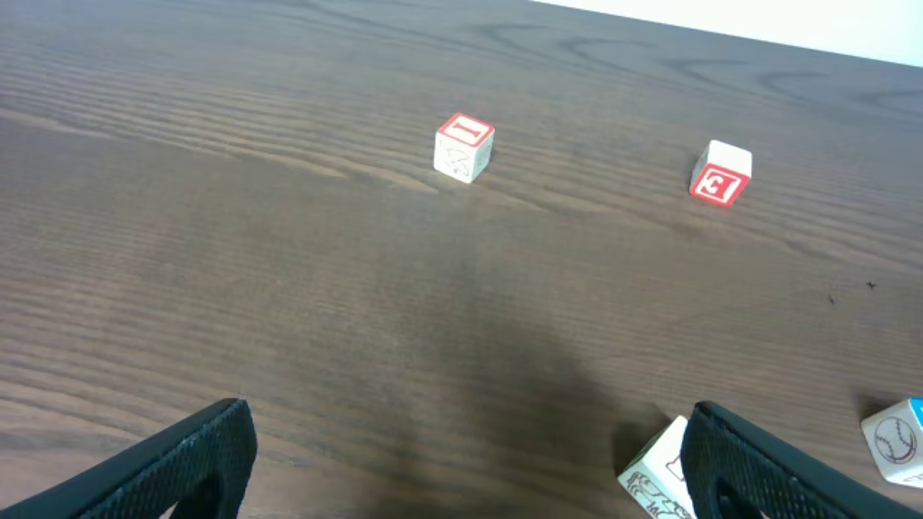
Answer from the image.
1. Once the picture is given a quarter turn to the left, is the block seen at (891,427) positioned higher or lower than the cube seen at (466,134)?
higher
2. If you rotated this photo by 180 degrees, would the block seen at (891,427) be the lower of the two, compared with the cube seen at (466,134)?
no
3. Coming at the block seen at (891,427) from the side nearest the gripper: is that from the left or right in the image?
left
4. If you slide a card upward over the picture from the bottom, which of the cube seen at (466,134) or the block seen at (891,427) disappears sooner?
the block
